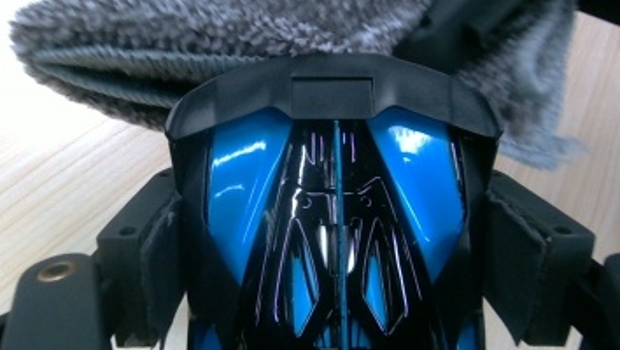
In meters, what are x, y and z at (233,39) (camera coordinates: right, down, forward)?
(-0.017, -0.031, 0.084)

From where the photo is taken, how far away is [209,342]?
76 mm

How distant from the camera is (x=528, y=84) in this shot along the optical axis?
100 mm

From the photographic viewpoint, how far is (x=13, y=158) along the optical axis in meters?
0.217

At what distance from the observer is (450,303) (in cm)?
7.7

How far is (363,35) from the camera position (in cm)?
9.2

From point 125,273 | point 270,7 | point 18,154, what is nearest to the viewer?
point 125,273

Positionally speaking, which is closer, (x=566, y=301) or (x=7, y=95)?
(x=566, y=301)

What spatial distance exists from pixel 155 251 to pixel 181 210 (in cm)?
1.4

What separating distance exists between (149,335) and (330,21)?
0.078m

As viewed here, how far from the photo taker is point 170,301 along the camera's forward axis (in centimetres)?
7.5

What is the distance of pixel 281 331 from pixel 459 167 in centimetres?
4.9

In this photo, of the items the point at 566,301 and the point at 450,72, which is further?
the point at 450,72

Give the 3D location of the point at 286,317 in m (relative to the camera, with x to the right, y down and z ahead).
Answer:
(-0.005, 0.028, 0.076)

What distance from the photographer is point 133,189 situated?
21.6cm

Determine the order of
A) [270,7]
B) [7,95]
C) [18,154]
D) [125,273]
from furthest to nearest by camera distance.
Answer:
1. [7,95]
2. [18,154]
3. [270,7]
4. [125,273]

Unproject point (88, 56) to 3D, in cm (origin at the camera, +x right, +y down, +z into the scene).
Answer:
(-5.9, -3.1, 9.6)

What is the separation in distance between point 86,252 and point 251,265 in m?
0.159

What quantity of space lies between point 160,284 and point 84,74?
68mm

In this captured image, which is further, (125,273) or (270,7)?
(270,7)

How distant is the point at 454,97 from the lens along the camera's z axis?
0.078 meters

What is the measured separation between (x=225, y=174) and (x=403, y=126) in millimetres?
37

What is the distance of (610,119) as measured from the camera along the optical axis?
306mm
